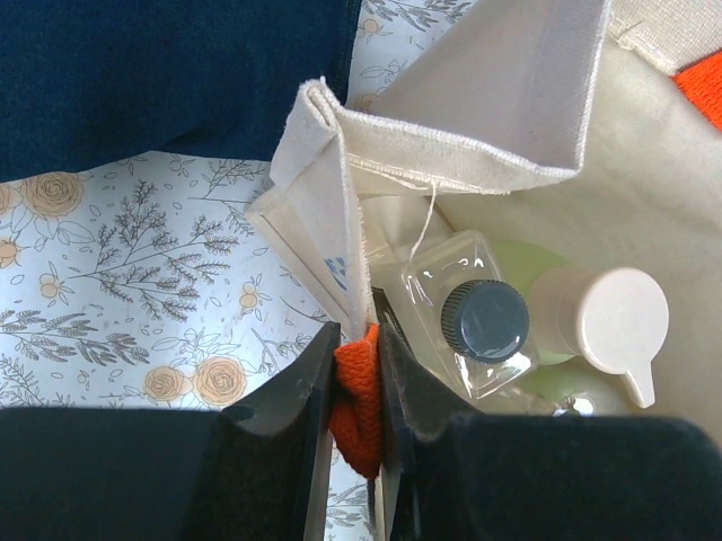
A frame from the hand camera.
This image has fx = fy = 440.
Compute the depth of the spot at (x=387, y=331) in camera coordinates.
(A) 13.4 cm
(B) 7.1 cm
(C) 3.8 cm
A

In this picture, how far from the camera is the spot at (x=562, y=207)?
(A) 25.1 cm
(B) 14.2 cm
A

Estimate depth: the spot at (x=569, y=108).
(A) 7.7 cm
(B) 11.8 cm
B

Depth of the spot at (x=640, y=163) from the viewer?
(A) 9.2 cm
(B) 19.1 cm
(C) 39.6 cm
B

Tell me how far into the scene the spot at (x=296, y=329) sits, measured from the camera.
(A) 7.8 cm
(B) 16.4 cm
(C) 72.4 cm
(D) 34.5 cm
D

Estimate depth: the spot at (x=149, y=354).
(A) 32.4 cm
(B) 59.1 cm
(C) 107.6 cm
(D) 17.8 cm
A

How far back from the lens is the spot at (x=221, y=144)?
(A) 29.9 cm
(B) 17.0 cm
A

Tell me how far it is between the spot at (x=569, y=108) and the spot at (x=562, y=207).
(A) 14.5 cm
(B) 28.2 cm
A

